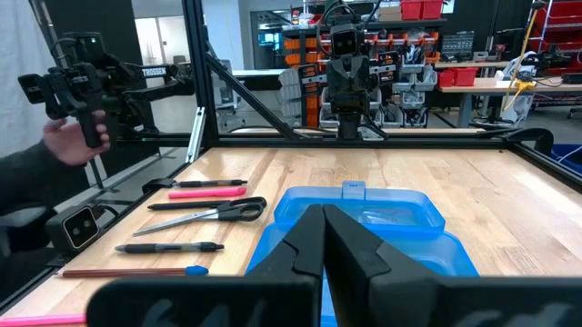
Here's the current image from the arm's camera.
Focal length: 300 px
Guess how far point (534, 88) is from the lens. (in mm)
Approximately 1865 mm.

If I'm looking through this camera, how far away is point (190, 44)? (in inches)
About 27 in from the camera.

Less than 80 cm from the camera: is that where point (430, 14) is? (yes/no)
No.

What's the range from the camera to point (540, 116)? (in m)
Its depth is about 3.35 m.

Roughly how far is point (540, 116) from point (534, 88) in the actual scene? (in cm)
Straight line: 198 cm.

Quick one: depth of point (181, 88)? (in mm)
Depth: 759 mm.

